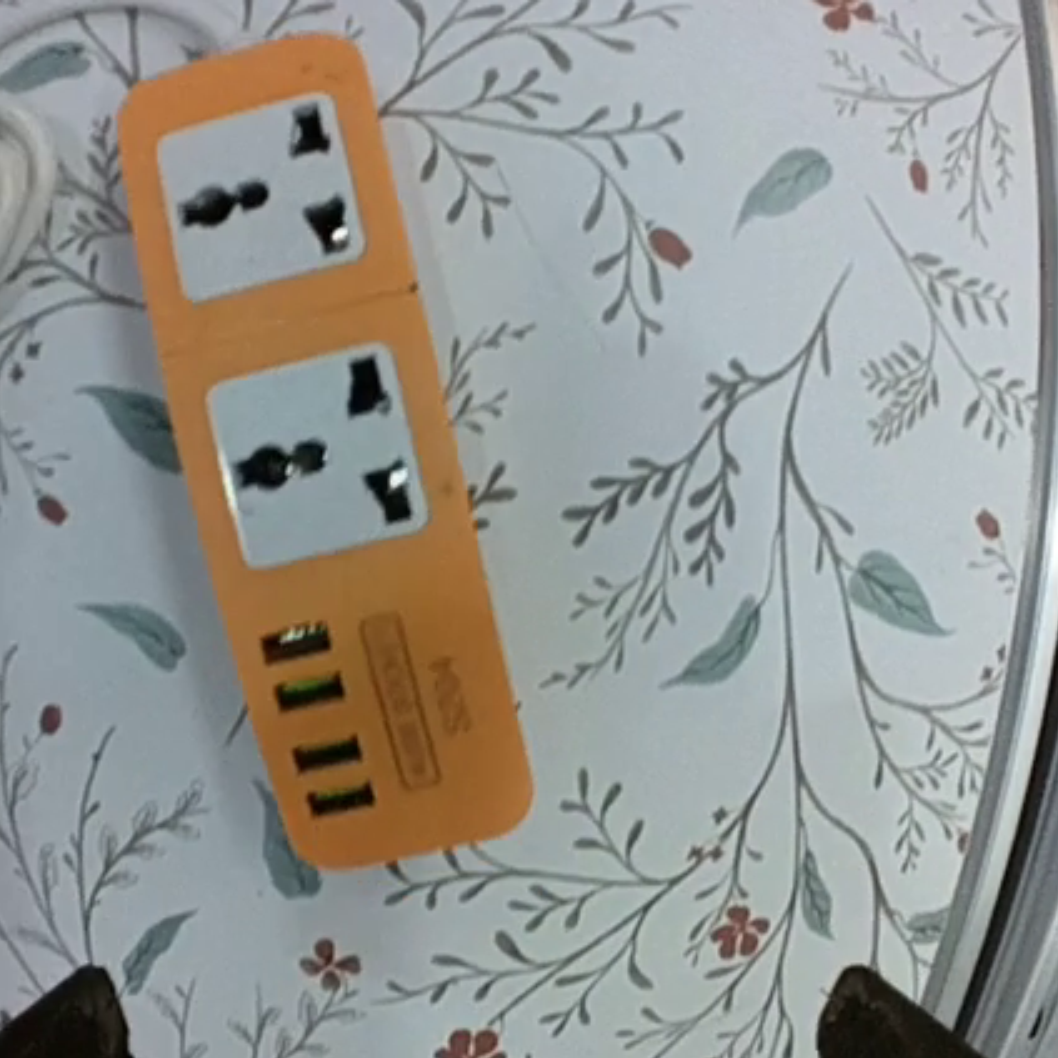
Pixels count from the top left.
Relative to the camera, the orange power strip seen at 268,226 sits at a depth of 6 in.
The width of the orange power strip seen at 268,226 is 2 in.
